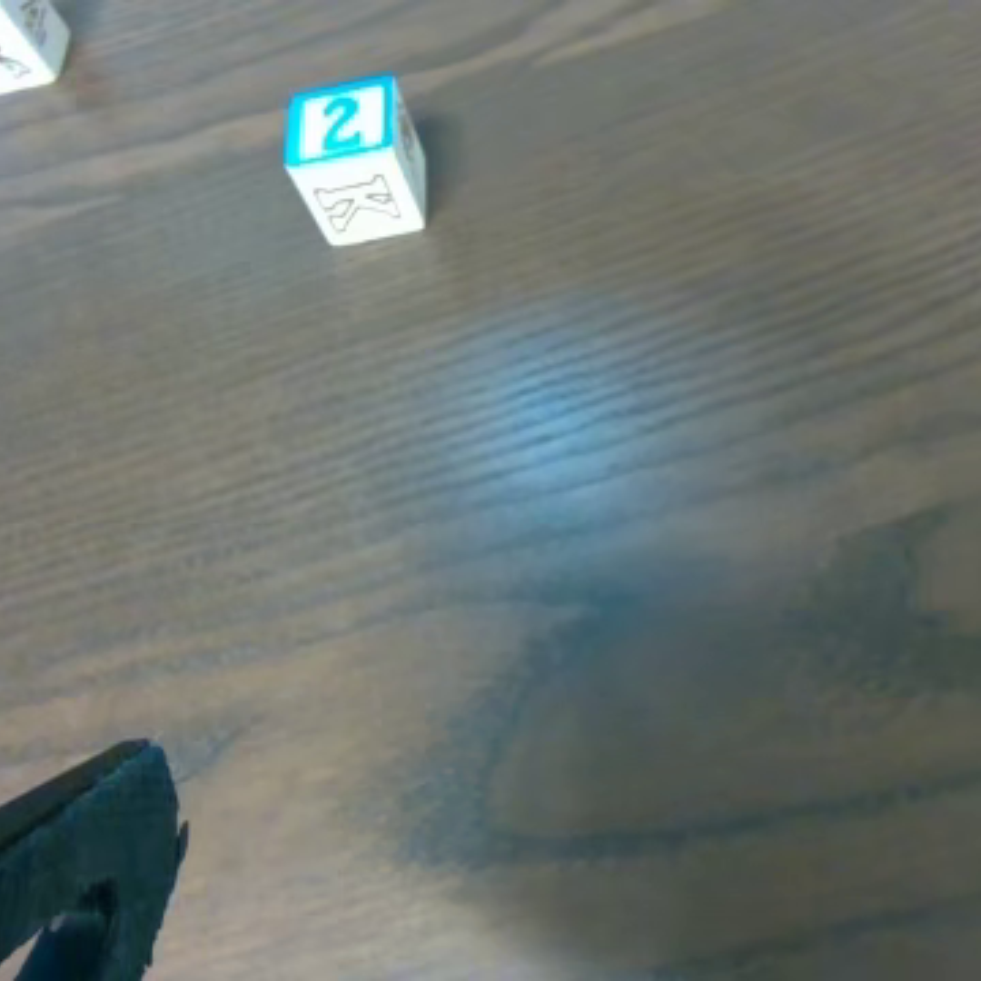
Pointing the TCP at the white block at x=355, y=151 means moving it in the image up.
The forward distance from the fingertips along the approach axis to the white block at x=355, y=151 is 16.9 cm.
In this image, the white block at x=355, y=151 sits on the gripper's left.
